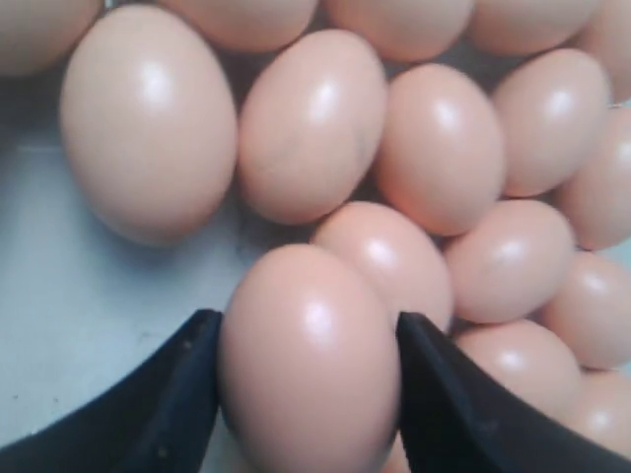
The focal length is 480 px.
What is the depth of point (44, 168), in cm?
14.6
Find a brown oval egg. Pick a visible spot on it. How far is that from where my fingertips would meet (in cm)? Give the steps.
Where the fingertips would meet: pixel (311, 344), depth ≈ 12.0 cm
Brown oval egg: pixel (310, 370), depth ≈ 9.4 cm
Forward = object depth - fingertip depth = 9.4 - 12.0 = -2.6 cm
Right of the fingertips ≈ 0.0 cm
Down from the fingertips ≈ -0.2 cm
Total distance = sqrt(forward^2 + right^2 + down^2) = sqrt((-2.6)^2 + 0.0^2 + (-0.2)^2) = 2.6 cm
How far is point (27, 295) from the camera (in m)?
0.149
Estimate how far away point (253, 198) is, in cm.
14.4
